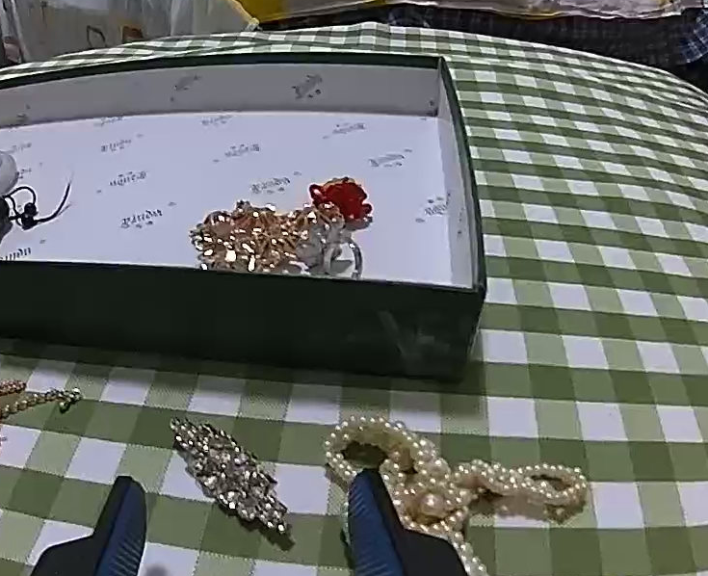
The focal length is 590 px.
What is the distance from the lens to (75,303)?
166mm

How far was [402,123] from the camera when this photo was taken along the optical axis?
0.32 meters

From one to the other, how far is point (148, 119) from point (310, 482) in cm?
26.4

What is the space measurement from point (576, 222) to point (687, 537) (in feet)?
0.49

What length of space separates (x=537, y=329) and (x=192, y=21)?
529mm

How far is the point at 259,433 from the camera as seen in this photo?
157mm

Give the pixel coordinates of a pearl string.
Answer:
(465, 482)

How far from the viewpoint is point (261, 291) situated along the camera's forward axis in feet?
0.51

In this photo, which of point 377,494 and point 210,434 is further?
point 210,434

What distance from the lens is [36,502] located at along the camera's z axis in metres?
0.13

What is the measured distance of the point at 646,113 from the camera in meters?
0.37

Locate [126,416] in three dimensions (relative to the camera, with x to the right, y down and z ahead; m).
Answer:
(-0.065, 0.037, 0.159)

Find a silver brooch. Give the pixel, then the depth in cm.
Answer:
[230, 471], 14.4 cm

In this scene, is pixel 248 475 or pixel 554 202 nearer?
pixel 248 475

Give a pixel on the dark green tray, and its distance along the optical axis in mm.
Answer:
(118, 310), 166 mm

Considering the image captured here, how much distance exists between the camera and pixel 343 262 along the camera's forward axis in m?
0.22

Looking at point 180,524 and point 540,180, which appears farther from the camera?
point 540,180

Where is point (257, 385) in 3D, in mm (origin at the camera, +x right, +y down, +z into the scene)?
(-28, 29, 170)

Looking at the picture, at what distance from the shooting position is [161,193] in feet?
0.85

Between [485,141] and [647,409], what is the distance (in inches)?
7.30
